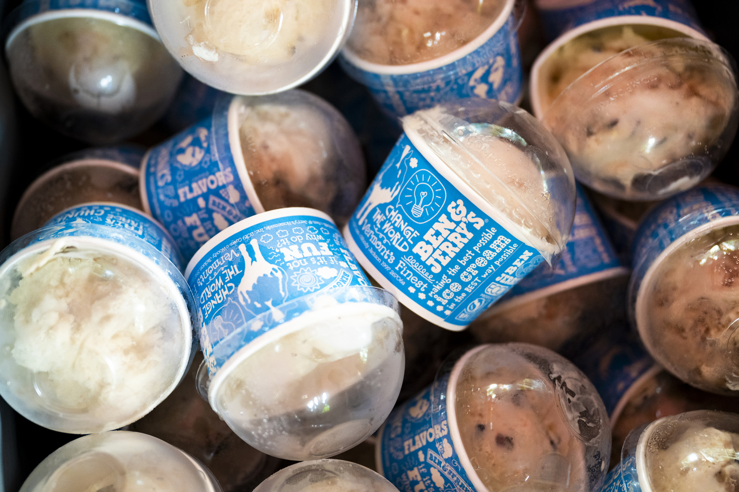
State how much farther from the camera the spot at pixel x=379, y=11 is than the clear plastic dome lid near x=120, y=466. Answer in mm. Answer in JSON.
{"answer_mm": 54}

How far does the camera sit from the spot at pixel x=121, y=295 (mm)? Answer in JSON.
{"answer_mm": 276}

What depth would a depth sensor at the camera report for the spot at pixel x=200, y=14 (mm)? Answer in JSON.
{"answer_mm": 298}

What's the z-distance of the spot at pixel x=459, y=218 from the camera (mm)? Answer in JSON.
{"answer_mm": 297}

